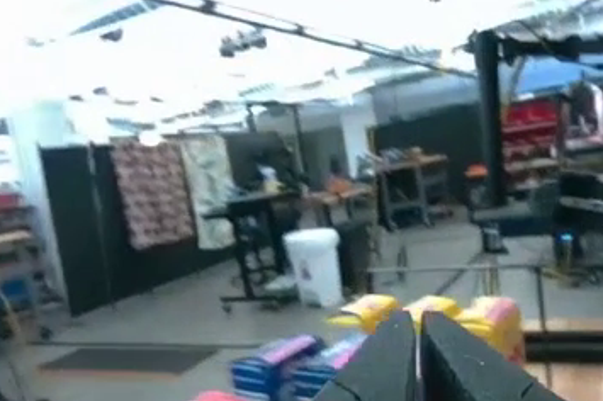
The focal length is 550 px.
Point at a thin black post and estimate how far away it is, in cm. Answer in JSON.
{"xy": [484, 43], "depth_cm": 122.0}
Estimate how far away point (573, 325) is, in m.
0.848
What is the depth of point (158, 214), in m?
5.755
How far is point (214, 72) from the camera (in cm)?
559.7
